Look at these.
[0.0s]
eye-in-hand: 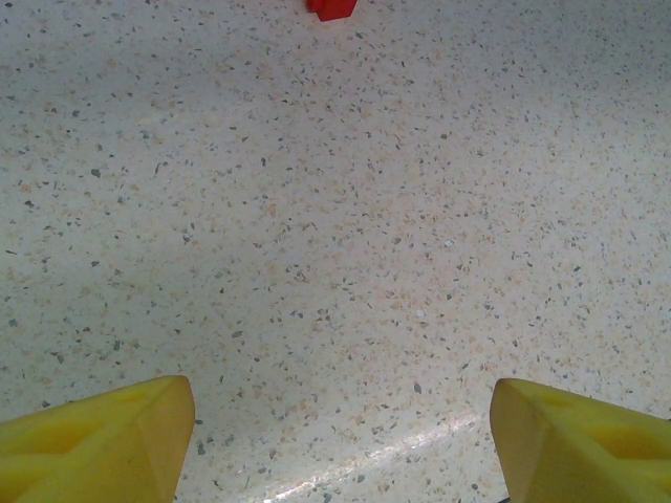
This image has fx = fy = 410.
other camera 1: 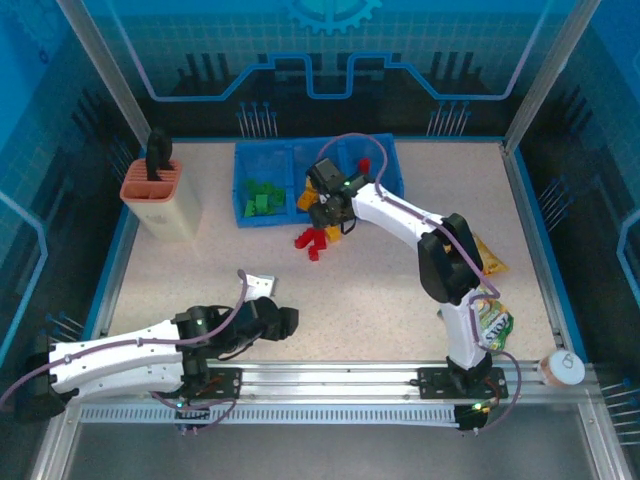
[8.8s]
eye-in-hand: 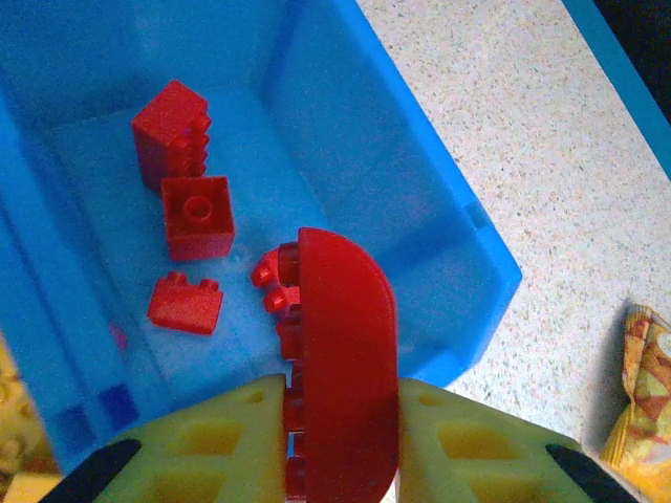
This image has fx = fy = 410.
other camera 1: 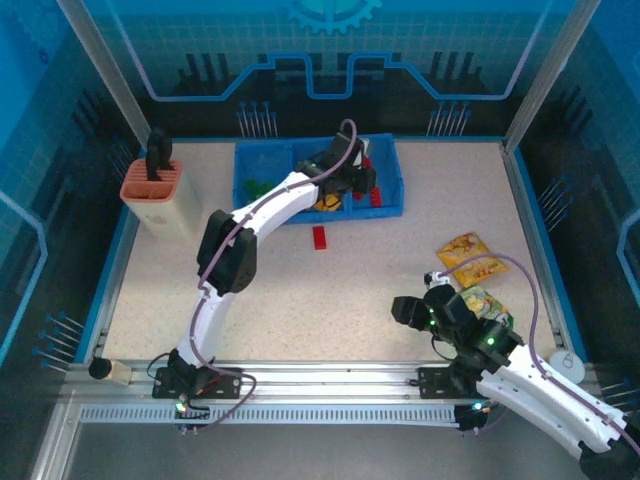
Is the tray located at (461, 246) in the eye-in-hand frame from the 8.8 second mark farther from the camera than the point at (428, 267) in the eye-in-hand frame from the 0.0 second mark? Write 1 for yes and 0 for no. 0
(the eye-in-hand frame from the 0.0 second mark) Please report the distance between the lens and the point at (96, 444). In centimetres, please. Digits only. 6.2
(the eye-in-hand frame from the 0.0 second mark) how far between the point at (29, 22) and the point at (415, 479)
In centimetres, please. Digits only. 26.9
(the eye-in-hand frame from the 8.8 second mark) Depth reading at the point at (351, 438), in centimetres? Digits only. 8.3
